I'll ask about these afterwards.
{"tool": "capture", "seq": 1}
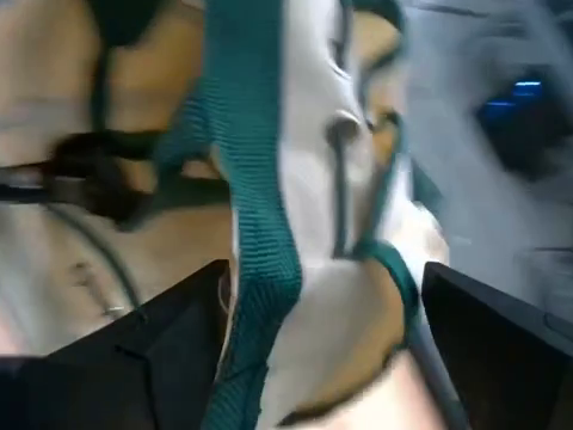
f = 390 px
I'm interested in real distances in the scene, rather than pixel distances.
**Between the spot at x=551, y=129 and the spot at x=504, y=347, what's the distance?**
Close to 8.9ft.

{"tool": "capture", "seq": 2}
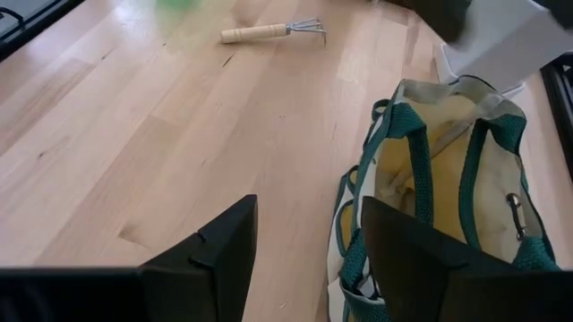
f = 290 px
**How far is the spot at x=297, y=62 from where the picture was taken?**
The spot at x=297, y=62 sits about 1.4ft away.

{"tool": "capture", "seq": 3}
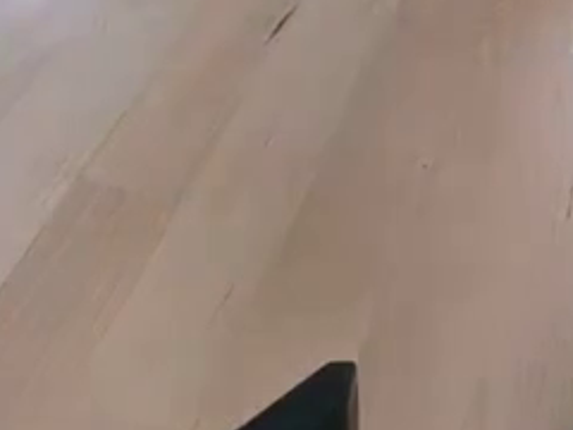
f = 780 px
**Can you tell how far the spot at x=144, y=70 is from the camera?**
Close to 1.3ft.

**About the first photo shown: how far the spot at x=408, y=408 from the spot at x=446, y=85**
My estimate is 8.0ft.

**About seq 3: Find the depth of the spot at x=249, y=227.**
Somewhere near 1.1ft.

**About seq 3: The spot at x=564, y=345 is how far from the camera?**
It's about 1.0ft away.

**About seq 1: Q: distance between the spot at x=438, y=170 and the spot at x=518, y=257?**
I'd say 2.2ft.

